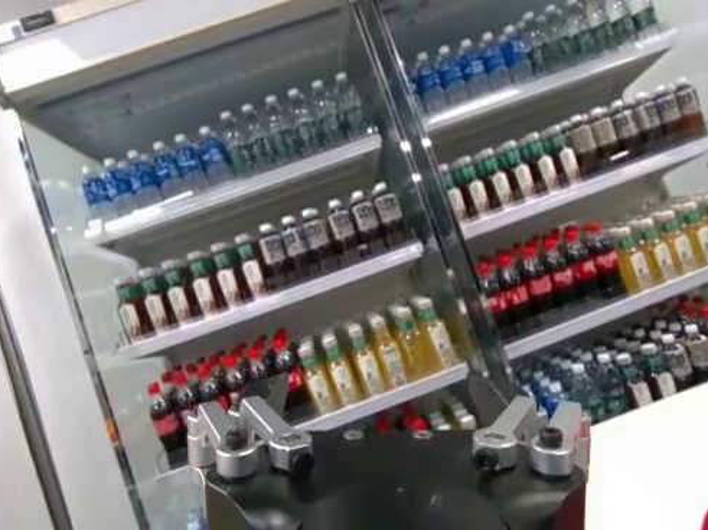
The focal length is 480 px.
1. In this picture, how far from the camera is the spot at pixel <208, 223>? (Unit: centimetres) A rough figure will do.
The distance from the camera to the spot at pixel <208, 223> is 150 centimetres.
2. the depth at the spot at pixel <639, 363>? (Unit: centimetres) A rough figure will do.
The distance between the lens and the spot at pixel <639, 363> is 135 centimetres.
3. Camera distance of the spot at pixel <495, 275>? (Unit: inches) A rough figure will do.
The spot at pixel <495, 275> has a depth from the camera of 54 inches.
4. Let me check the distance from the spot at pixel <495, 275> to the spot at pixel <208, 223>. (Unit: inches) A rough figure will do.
A string stretched from the spot at pixel <495, 275> to the spot at pixel <208, 223> would measure 35 inches.
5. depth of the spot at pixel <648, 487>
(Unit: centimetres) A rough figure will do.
The spot at pixel <648, 487> lies at roughly 40 centimetres from the camera.
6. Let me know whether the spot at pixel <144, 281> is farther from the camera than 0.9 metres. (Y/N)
Y
